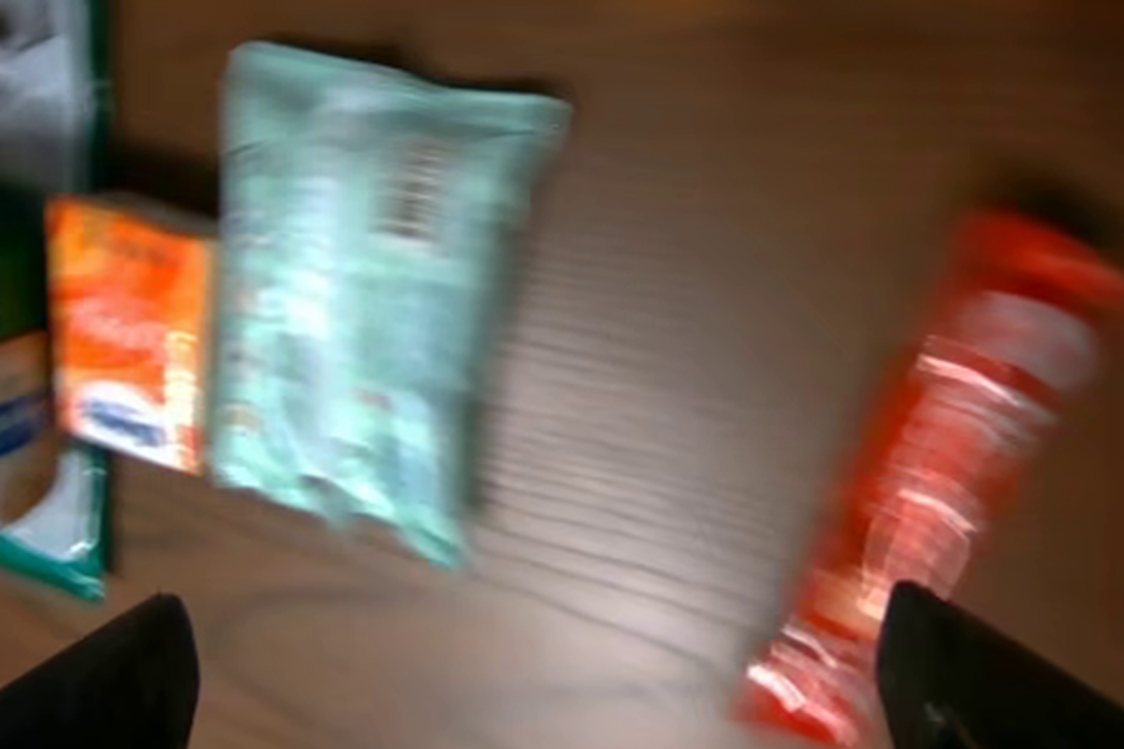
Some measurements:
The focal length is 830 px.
The blue-green packet at [381, 166] is how far from the red packet at [1033, 293] in mm? Format: JSON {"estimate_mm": 152}
Can the hand, opened 130 mm, get around the blue-green packet at [381, 166]? Format: JSON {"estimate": true}
Now determine: the red packet at [1033, 293] or the blue-green packet at [381, 166], which is farther from the camera? Format: JSON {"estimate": "blue-green packet"}
How long is the blue-green packet at [381, 166] in mm? Format: JSON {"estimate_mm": 129}
